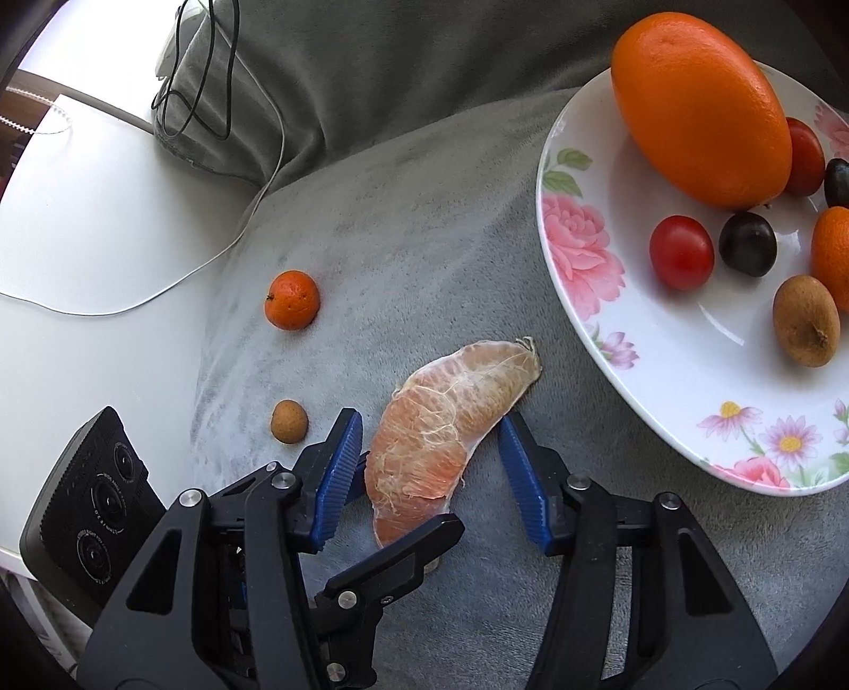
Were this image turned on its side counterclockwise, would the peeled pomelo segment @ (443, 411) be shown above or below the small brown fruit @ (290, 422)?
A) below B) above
B
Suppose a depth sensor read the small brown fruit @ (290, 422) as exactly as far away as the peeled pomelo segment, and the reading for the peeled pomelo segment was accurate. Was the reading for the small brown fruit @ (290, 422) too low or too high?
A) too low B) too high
A
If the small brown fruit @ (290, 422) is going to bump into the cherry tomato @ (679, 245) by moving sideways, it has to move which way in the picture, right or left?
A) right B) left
A
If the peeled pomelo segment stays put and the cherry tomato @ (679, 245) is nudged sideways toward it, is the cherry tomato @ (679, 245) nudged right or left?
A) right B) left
B
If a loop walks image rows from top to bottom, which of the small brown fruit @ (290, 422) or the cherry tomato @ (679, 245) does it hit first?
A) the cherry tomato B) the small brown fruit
A
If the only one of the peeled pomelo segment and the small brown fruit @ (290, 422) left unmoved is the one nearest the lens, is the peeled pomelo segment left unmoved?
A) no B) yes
B
